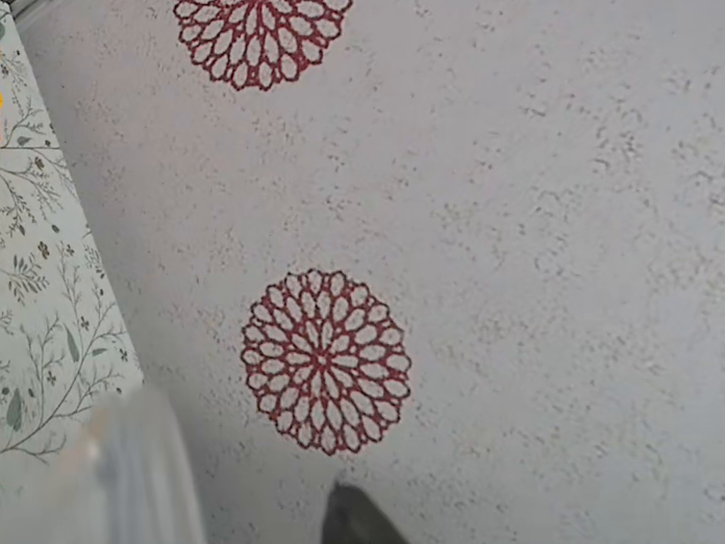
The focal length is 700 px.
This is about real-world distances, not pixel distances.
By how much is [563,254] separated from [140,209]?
441mm

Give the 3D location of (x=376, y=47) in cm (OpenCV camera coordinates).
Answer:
(1.4, -21.9, 74.7)

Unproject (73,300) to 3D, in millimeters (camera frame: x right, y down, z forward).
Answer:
(-283, 33, 666)

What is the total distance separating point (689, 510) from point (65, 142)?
0.70 m

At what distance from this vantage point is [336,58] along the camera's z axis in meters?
0.76

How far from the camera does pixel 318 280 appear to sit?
78.5 centimetres

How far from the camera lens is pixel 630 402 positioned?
743mm

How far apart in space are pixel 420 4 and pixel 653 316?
33.1 centimetres

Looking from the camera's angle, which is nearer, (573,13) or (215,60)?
(573,13)

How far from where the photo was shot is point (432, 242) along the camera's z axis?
759mm

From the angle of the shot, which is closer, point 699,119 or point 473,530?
point 699,119

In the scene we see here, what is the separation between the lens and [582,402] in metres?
0.75

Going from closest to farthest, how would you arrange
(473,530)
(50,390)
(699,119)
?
(50,390)
(699,119)
(473,530)

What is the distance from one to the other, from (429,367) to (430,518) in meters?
0.13

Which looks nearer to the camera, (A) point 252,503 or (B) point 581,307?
(B) point 581,307

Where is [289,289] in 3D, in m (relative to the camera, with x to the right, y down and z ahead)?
(-0.083, 0.017, 0.792)

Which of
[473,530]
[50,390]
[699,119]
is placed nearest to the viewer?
[50,390]

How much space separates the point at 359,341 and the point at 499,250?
160mm

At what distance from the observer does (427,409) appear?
0.78 metres

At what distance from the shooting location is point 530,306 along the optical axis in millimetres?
750

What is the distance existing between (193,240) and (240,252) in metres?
0.06

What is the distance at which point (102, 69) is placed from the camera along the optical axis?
804mm

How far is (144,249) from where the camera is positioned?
2.684 feet
